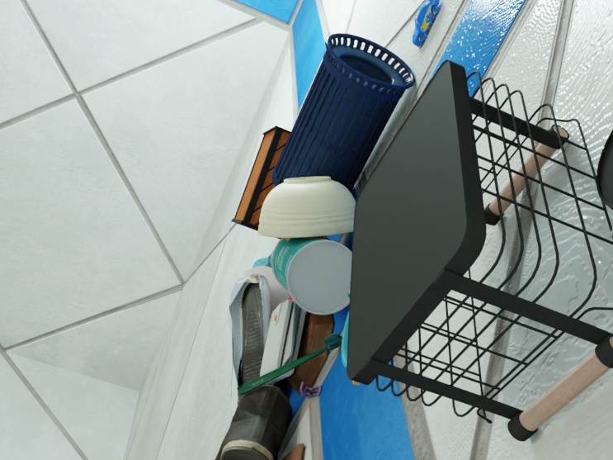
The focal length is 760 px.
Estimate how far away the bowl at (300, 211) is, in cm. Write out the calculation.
Opposite edges: (260, 210), (355, 204)
Real size parallel to the image plane ≈ 13.5 cm
Size in the image = √((355 - 260)² + (210 - 204)²) = 95 px
Distance from the camera = focal length · real size / size in the image = 760 · 13.5 / 95 = 108.0 cm
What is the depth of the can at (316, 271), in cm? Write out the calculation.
Opposite edges: (270, 263), (351, 263)
Real size parallel to the image plane ≈ 11.5 cm
Size in the image = 351 - 270 = 81 px
Distance from the camera = focal length · real size / size in the image = 760 · 11.5 / 81 = 107.9 cm
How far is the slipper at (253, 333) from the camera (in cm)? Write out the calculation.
Opposite edges: (275, 280), (237, 386)
Real size parallel to the image plane ≈ 17.9 cm
Size in the image = √((275 - 237)² + (386 - 280)²) = 113 px
Distance from the camera = focal length · real size / size in the image = 760 · 17.9 / 113 = 120.4 cm
